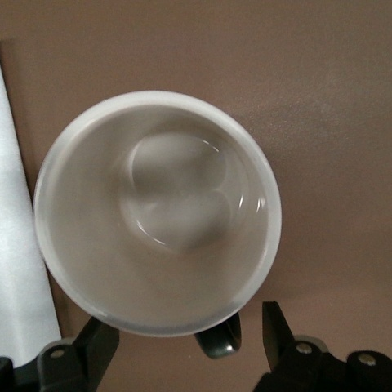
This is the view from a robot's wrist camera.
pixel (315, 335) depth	0.213 metres.
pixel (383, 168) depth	0.193 metres.
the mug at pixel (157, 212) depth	0.210 metres.
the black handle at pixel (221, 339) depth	0.157 metres.
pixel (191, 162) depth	0.204 metres.
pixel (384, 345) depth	0.209 metres.
